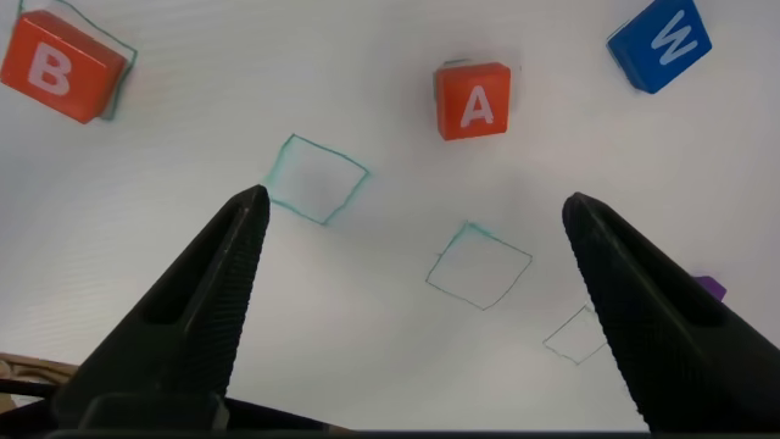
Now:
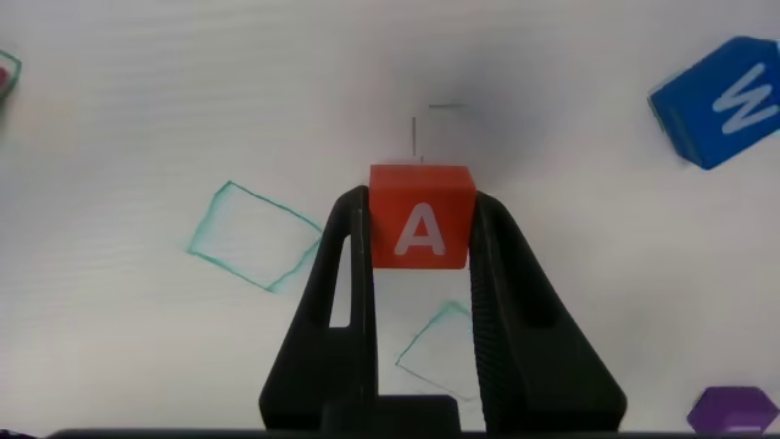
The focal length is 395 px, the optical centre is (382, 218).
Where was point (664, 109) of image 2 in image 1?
[618, 51]
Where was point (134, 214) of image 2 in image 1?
[218, 168]
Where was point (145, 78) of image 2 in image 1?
[231, 55]
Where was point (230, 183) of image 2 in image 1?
[294, 136]
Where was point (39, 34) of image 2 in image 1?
[152, 27]
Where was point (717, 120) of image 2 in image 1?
[655, 55]
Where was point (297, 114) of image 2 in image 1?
[347, 75]
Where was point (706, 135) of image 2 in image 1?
[649, 68]
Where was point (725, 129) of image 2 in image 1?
[662, 62]
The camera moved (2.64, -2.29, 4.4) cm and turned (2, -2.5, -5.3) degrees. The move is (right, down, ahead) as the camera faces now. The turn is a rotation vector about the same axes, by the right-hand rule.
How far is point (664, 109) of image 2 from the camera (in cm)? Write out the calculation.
In image 1: (618, 51)
Lens distortion: small
Corrected for the turn = (618, 51) rotated by (-2, 2.5, 5.3) degrees = (653, 86)
Shift in y = 86 − 109 = -23 px
Pixels from centre = 86 − 218 = -132 px
Depth = (focal length × move down − pixels from centre × move ahead) ÷ shift = (395 × (-2.29) − (-132) × 4.4) ÷ (-23) = (-904.55 − (-580.8)) ÷ (-23) = -323.75 ÷ (-23) = 14.1 cm
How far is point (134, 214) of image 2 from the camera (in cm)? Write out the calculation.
In image 1: (218, 168)
Lens distortion: small
Corrected for the turn = (218, 168) rotated by (-2, 2.5, 5.3) degrees = (243, 169)
Shift in x = 243 − 134 = 109 px
Pixels from centre = 243 − 382 = -139 px
Depth = (focal length × move right − pixels from centre × move ahead) ÷ shift = (395 × 2.64 − (-139) × 4.4) ÷ 109 = (1042.8 − (-611.6)) ÷ 109 = 1654.4 ÷ 109 = 15.2 cm
